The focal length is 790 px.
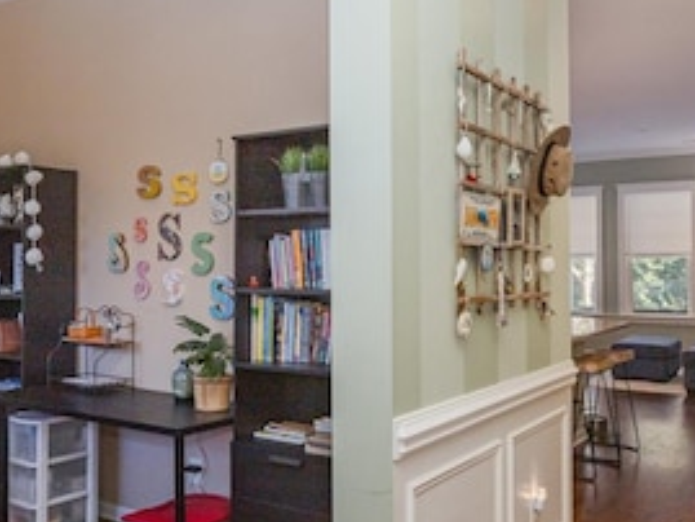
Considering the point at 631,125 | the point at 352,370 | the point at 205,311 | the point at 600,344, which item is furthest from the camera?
the point at 631,125

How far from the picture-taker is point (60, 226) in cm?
412

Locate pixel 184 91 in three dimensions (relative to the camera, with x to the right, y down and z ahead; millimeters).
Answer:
(-793, -812, 3839)

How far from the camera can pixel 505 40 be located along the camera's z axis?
115 inches

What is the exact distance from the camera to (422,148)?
2317 mm

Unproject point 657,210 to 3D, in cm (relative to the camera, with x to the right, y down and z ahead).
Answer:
(399, -63, 1050)

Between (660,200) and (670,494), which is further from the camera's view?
(660,200)

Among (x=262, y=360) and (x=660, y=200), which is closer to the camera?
(x=262, y=360)

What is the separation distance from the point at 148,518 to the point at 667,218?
8920 mm

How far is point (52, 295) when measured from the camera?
407cm

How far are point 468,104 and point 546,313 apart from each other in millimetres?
1038

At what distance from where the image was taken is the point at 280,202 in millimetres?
3289

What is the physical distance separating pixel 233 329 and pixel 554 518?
1546 mm

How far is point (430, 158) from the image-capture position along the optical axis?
7.74ft

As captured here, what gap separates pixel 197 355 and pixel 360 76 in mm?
1715

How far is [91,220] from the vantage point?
415cm

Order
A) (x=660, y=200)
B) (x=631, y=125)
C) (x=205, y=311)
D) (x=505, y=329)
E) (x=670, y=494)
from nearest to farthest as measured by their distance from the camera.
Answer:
1. (x=505, y=329)
2. (x=205, y=311)
3. (x=670, y=494)
4. (x=631, y=125)
5. (x=660, y=200)

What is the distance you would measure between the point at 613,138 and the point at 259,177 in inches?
285

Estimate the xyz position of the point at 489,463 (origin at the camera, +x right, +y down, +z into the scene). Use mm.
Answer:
(477, 691, 2686)

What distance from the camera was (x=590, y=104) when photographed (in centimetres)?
760

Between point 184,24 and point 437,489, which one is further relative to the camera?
point 184,24

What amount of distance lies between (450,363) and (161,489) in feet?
6.60

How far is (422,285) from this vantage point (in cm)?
230
